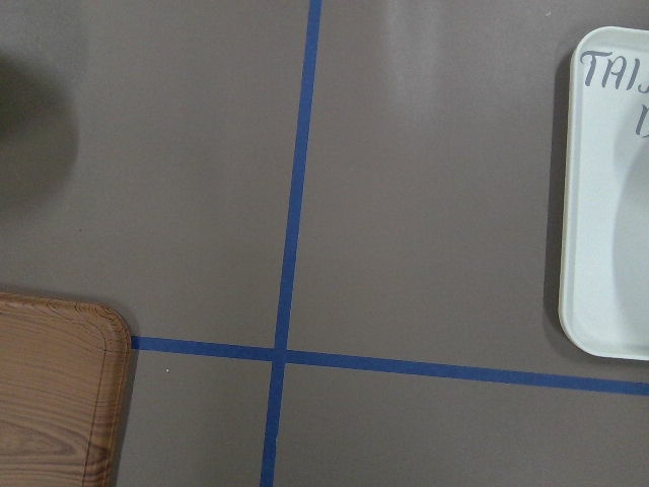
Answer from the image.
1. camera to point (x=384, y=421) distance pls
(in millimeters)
363 millimeters
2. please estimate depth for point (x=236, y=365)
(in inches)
14.3 inches
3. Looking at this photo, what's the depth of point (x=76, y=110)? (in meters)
0.375 meters
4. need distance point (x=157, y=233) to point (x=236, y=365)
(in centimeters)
12.0 centimeters
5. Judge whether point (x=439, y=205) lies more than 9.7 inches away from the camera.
yep
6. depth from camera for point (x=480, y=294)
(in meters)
0.374 meters
